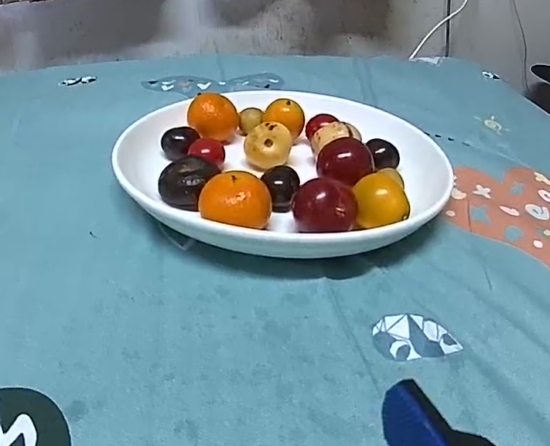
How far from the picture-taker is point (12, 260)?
0.270 metres

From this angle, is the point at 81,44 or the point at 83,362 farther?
the point at 81,44

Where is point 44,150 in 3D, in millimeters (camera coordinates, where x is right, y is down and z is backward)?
(-210, -70, -399)

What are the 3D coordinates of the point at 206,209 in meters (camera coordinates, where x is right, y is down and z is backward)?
(-0.041, -0.009, -0.284)

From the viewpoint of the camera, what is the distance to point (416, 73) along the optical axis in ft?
2.107

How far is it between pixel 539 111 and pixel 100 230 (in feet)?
1.914

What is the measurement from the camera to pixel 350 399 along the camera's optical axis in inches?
8.21

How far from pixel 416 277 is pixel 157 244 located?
164 millimetres

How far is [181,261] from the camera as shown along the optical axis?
28.5 centimetres

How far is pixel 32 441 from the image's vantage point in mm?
170

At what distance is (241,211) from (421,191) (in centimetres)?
15.1

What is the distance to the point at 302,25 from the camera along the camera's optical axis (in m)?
1.107

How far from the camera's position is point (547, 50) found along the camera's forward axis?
1.227m

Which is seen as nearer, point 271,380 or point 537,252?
point 271,380

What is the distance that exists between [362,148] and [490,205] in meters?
0.118

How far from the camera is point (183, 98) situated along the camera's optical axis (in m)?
0.491

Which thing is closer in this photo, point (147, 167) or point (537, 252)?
point (537, 252)

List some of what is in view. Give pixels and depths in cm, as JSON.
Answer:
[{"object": "yellow fruit", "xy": [380, 199], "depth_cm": 29.3}, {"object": "white oval plate", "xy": [151, 144], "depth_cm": 38.3}, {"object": "teal tablecloth", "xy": [189, 345], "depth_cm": 23.0}]
